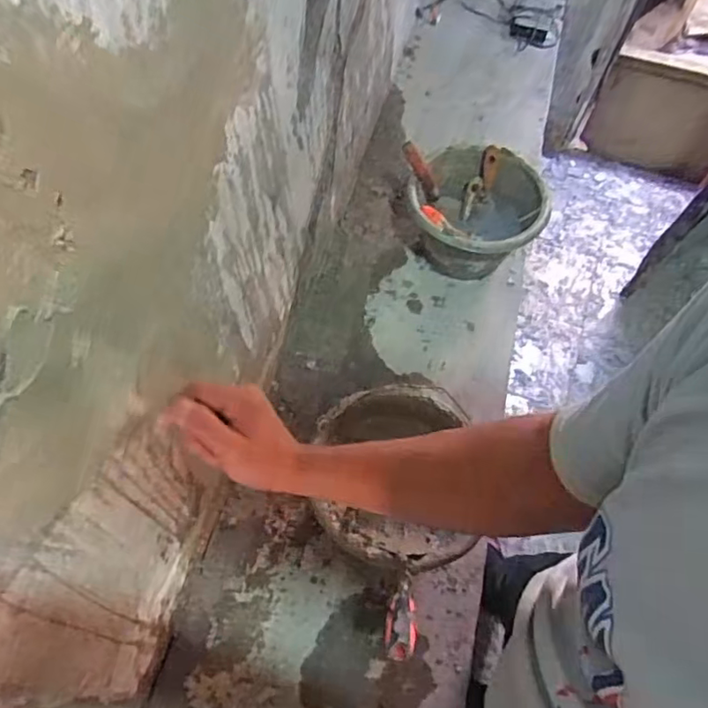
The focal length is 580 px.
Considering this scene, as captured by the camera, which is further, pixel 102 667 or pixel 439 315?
pixel 439 315

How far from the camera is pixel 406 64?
148.7 centimetres

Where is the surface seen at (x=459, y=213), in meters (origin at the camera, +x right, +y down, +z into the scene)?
(0.202, -0.268, 1.124)

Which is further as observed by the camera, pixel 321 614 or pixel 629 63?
pixel 629 63

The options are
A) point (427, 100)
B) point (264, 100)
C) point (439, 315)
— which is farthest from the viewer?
point (427, 100)

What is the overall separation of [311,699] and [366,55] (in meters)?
1.144

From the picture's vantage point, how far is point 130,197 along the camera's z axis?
487 mm

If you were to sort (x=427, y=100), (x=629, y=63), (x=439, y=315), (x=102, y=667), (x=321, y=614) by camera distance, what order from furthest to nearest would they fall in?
1. (x=629, y=63)
2. (x=427, y=100)
3. (x=439, y=315)
4. (x=321, y=614)
5. (x=102, y=667)

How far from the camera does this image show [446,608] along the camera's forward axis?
85.6 centimetres

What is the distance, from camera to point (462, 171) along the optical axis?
1.130 m

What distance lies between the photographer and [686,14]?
7.498 ft

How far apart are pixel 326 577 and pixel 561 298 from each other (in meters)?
1.292

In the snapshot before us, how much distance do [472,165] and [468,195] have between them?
0.055 m

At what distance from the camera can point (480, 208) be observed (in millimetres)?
1134

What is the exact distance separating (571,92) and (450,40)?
522 millimetres

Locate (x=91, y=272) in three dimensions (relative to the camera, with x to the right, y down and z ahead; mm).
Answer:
(-210, -66, 456)

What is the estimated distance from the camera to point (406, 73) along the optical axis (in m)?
1.490

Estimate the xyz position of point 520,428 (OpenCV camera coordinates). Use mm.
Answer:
(138, 62, 487)

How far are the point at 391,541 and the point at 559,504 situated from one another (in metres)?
0.332

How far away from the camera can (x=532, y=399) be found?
65.89 inches

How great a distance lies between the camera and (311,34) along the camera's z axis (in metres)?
0.793

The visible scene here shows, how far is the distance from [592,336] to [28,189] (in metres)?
1.689

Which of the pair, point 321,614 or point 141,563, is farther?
point 321,614
